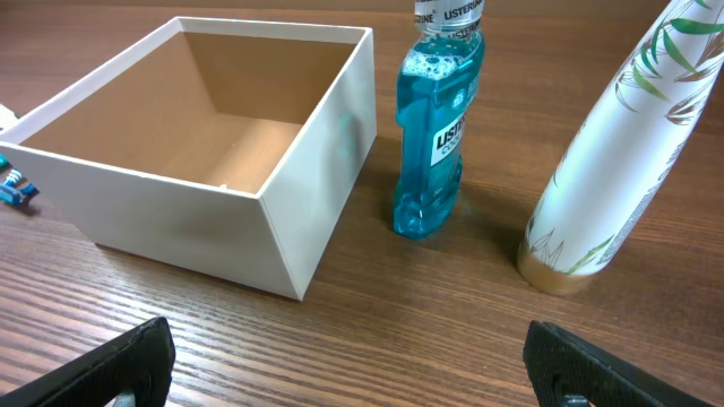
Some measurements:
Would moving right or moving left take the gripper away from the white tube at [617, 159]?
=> left
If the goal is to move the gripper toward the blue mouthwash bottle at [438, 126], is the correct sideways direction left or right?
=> right
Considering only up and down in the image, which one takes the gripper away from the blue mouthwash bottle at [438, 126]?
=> down
